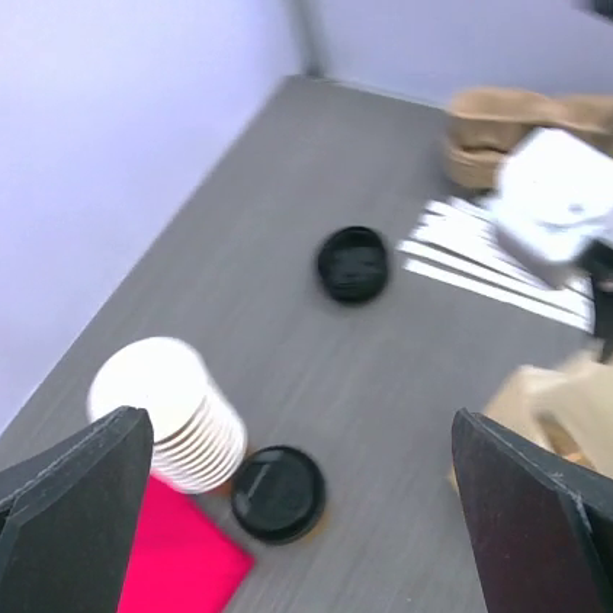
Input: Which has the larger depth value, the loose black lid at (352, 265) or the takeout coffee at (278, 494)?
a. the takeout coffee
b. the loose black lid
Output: b
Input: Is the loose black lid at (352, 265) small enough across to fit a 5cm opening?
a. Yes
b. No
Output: b
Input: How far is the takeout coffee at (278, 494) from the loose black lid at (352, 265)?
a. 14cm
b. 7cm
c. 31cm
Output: c
